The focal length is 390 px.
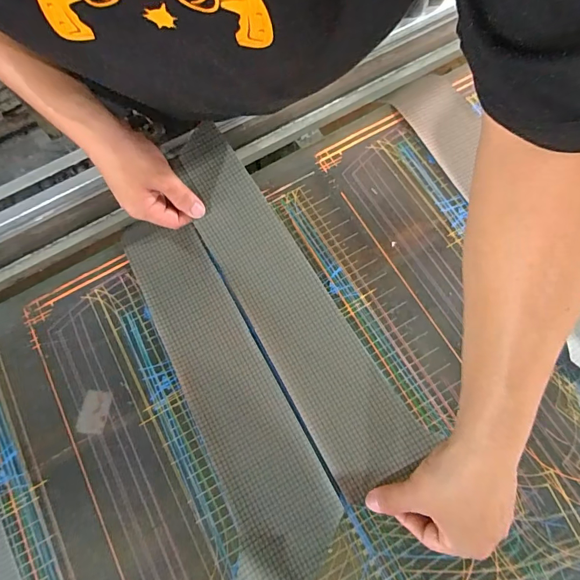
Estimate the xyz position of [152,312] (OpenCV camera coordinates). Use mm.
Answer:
(-157, 26, 449)

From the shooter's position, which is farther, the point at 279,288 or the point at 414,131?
the point at 414,131

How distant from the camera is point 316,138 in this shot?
56.4 centimetres

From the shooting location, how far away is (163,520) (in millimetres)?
386

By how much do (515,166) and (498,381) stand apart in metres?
0.137

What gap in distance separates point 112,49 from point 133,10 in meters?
0.053

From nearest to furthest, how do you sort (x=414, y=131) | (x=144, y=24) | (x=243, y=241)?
(x=144, y=24) < (x=243, y=241) < (x=414, y=131)

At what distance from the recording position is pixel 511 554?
367 millimetres

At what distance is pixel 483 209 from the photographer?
25.2 cm

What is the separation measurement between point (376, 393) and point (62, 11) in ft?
1.343

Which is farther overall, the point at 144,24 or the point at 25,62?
the point at 25,62

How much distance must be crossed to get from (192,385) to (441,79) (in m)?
0.511

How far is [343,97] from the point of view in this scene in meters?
0.530

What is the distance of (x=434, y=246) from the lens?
464mm

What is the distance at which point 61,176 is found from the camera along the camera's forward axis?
50.7 centimetres

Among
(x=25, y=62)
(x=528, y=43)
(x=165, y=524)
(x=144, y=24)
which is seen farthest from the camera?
(x=165, y=524)

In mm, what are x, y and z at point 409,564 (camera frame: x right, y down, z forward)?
(111, 256, 367)

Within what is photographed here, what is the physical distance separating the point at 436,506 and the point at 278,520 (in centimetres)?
15.5

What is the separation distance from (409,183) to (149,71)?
317 millimetres

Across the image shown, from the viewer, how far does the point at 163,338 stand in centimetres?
43.8

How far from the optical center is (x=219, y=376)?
42.6 centimetres

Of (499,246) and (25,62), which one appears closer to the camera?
(499,246)

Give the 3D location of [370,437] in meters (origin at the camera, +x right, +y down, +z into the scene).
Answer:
(0.082, 0.150, 0.401)
